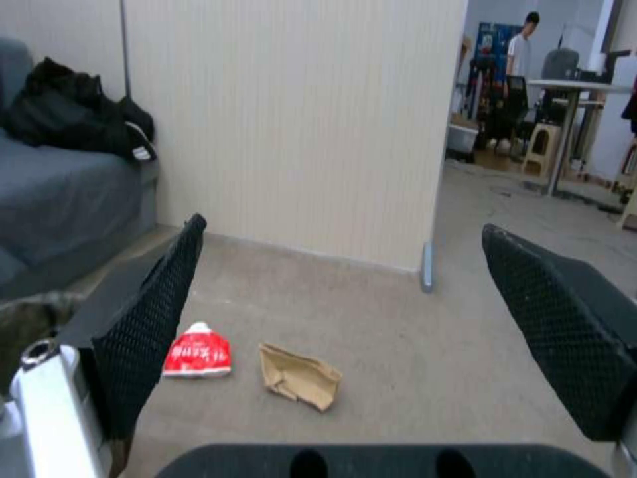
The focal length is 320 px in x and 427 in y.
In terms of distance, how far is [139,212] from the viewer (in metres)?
1.321

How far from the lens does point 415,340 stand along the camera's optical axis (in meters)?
0.992

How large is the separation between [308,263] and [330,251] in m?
0.122

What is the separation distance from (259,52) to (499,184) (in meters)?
2.674

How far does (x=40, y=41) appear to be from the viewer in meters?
1.341

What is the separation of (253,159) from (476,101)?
203.57 inches

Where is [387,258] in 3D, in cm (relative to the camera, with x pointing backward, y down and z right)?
(-137.1, 5.7, 28.2)

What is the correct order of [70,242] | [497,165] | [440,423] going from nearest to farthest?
[440,423]
[70,242]
[497,165]

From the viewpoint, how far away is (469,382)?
866 millimetres

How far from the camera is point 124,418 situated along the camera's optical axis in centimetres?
7.6

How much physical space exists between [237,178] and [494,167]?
3524 mm

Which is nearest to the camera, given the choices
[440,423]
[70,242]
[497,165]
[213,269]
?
[440,423]

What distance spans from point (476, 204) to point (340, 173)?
1.526 metres

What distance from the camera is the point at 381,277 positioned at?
130.0 centimetres

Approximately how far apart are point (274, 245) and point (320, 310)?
1.435 feet

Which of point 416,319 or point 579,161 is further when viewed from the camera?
point 579,161

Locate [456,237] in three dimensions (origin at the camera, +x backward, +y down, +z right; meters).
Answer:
(-1.785, -0.013, 0.747)

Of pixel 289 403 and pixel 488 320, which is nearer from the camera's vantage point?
pixel 289 403

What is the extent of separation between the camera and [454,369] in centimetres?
90.1

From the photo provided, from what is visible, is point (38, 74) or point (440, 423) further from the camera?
point (38, 74)

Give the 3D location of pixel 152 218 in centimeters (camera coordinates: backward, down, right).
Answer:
(-143.5, -7.2, -74.3)

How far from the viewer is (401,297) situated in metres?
1.195

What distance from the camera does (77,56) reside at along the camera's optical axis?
52.59 inches
